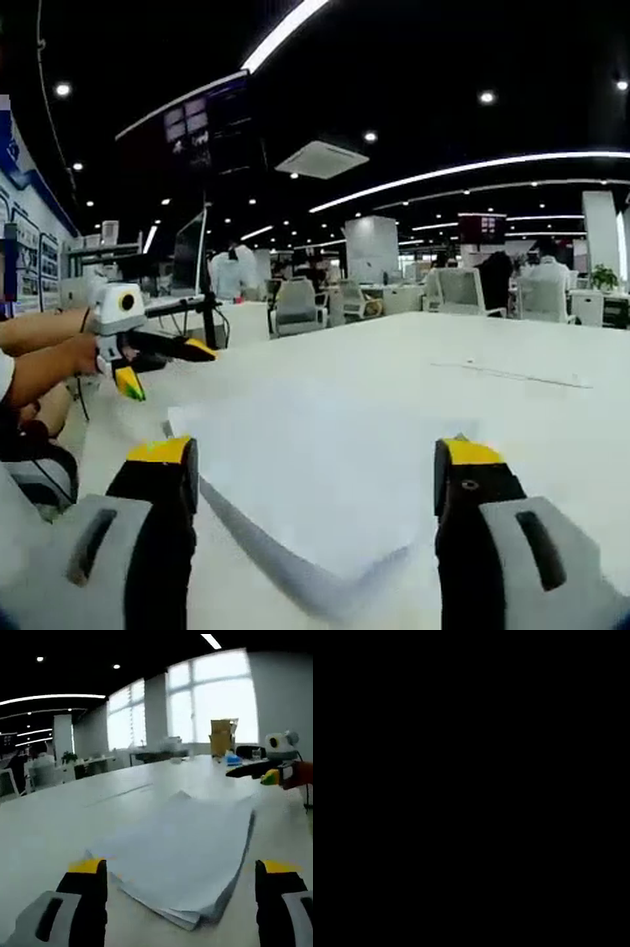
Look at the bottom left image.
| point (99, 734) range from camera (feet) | 16.0 |
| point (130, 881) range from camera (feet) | 0.6 |
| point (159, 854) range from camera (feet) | 0.8 |
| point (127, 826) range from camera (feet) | 1.1 |
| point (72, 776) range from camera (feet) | 9.2 |
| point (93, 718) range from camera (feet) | 16.3 |
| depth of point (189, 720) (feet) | 8.8 |
